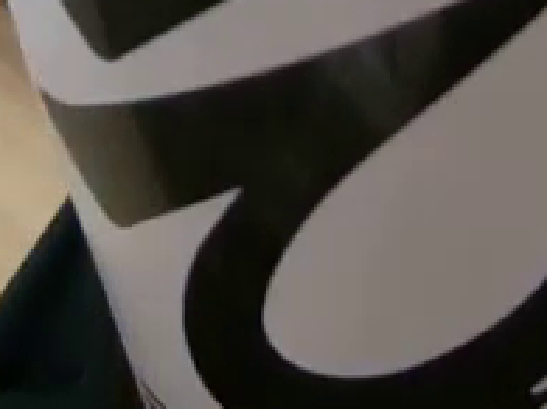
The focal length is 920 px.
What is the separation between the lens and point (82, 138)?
0.070 metres

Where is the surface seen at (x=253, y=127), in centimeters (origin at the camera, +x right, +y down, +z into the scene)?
(-0.1, -0.5, 6.0)

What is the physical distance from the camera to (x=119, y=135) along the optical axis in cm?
6.6

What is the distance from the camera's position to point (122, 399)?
8.5 centimetres

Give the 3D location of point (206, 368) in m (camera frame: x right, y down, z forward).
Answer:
(-0.005, 0.013, 0.074)

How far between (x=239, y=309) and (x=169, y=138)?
0.014 meters

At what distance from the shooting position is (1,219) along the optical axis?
379 mm

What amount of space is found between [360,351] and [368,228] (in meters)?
0.011

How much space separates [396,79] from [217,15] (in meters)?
0.012

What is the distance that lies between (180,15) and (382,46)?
0.51 inches

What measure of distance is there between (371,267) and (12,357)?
0.039 m

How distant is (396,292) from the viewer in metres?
0.064

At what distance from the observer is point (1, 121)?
0.428 m

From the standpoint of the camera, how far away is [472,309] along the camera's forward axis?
0.064 m

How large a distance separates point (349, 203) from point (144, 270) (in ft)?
0.063

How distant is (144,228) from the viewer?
70 millimetres

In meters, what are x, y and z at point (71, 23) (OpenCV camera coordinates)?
(-0.014, -0.012, 0.063)

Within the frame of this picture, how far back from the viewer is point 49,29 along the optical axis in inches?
2.58
